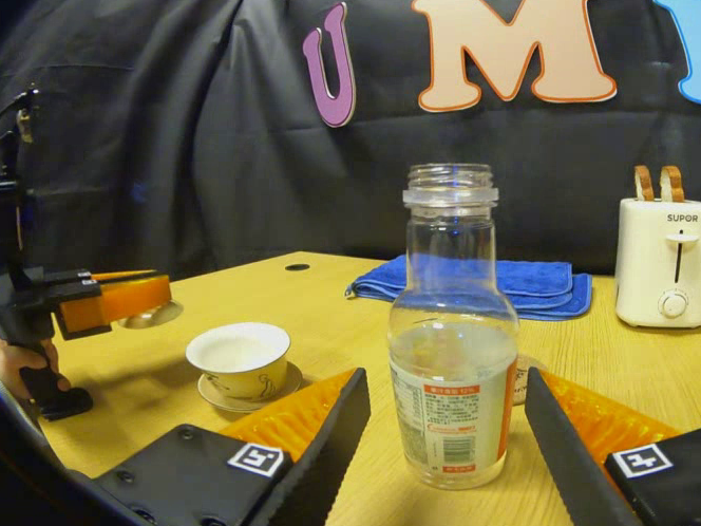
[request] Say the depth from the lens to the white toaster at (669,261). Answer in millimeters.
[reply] I'd say 232 millimeters.
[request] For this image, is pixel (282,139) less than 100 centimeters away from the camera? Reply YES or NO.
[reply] YES
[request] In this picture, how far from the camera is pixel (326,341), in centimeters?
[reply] I'd estimate 39 centimeters.
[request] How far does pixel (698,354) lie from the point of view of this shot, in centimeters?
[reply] That's 19 centimeters.
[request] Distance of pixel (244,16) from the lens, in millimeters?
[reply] I'd estimate 871 millimeters.
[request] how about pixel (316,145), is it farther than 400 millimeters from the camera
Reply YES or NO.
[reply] YES
